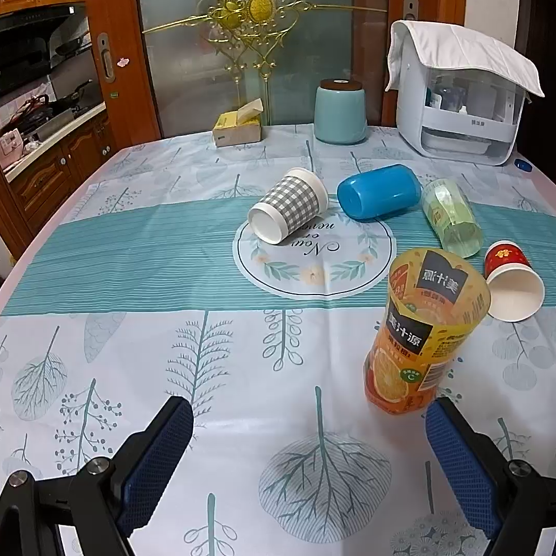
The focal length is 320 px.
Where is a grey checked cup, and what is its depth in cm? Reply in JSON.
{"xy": [290, 205], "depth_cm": 35.3}
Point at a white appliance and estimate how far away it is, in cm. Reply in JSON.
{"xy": [458, 114], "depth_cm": 47.4}
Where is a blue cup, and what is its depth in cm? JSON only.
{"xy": [377, 191], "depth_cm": 38.4}
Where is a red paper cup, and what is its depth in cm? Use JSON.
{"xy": [512, 281], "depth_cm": 28.6}
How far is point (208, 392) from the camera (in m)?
0.267
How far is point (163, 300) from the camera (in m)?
0.335
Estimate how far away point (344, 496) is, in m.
0.209
